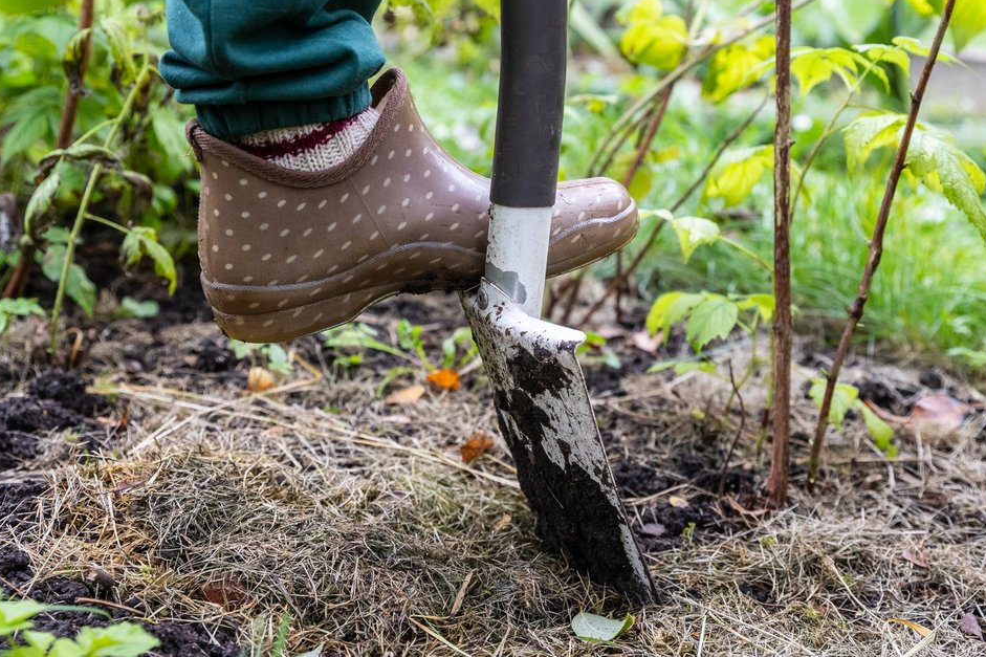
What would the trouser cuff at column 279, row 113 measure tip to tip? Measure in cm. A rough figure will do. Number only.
10
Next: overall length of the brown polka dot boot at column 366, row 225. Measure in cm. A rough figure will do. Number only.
28
